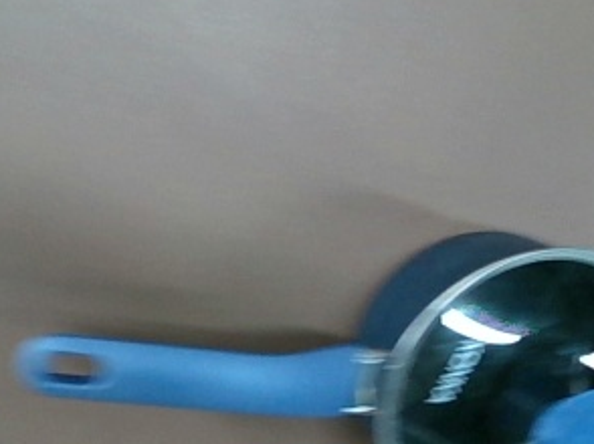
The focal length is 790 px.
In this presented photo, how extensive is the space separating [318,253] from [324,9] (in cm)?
13.5

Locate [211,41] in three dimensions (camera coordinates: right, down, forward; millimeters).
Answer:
(-47, -96, 427)

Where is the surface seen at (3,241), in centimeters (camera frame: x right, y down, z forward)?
(-16.3, 1.0, 42.1)

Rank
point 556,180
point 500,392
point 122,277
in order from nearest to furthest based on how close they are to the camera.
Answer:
point 500,392 → point 122,277 → point 556,180

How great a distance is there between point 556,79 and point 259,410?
10.08 inches

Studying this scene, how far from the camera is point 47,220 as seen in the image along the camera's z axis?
0.42 meters

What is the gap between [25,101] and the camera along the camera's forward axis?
0.41 meters

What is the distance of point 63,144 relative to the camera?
0.42 m

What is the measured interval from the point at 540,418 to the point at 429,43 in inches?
8.35

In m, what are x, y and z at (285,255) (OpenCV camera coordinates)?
(-0.007, 0.020, 0.455)

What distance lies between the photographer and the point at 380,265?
1.536 ft

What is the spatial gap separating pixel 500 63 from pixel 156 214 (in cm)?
21.1

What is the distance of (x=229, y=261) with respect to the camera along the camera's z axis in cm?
44.9

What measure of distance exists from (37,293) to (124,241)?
0.189 feet

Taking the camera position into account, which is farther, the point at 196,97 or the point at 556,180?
the point at 556,180

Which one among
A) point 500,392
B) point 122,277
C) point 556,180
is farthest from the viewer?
point 556,180

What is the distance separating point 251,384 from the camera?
372mm

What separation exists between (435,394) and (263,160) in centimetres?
15.7

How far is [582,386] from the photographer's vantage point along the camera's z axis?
0.41 meters

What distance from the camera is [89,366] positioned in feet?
1.24

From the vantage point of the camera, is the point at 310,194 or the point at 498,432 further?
the point at 310,194

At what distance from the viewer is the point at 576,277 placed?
407mm

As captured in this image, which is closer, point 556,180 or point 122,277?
point 122,277
